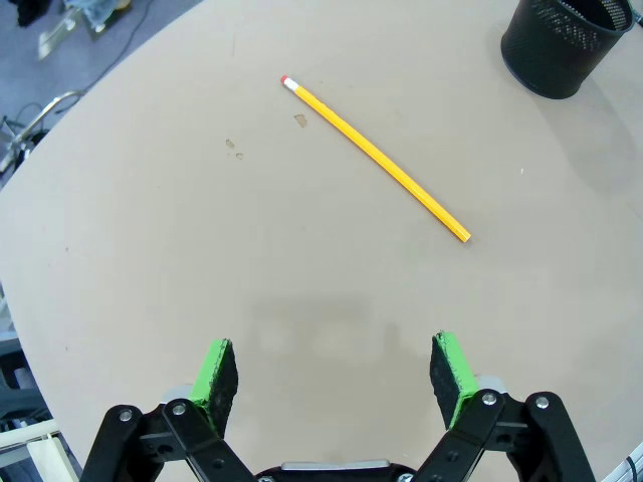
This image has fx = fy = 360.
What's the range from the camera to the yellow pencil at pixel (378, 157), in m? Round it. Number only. 0.25
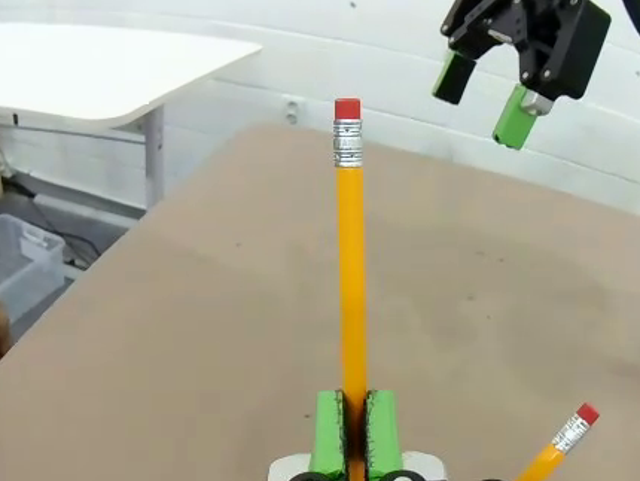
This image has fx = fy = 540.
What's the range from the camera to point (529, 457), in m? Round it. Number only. 0.30
